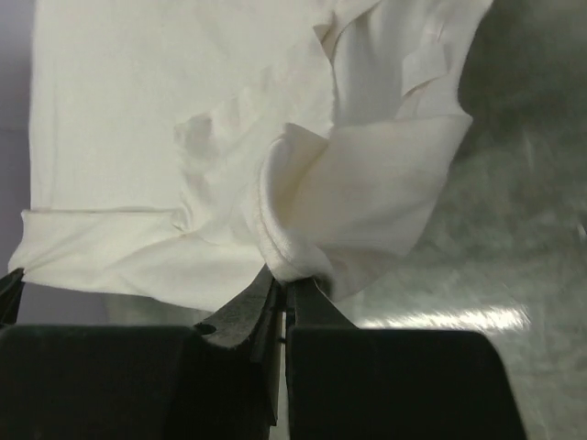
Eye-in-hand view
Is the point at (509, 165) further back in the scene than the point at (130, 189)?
No.

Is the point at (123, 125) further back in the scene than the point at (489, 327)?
Yes.

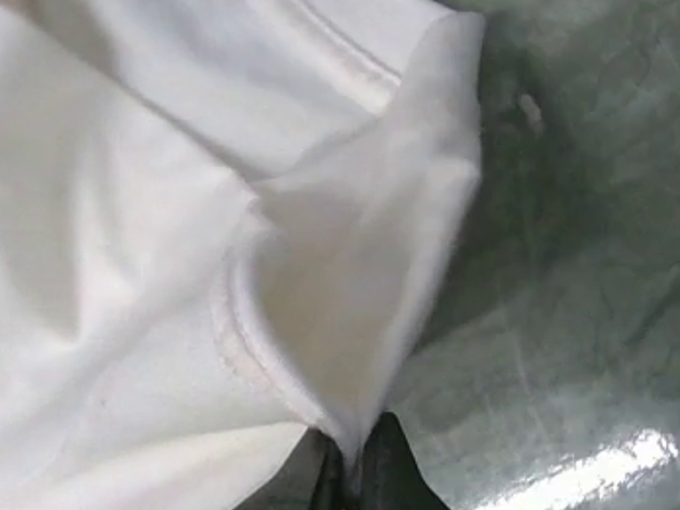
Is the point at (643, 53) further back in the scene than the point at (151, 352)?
No.

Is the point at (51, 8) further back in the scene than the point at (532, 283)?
Yes.

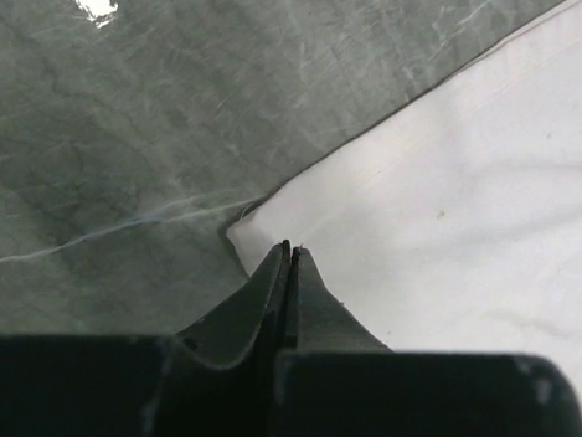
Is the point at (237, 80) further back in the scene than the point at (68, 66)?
Yes.

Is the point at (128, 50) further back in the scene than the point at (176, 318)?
No.

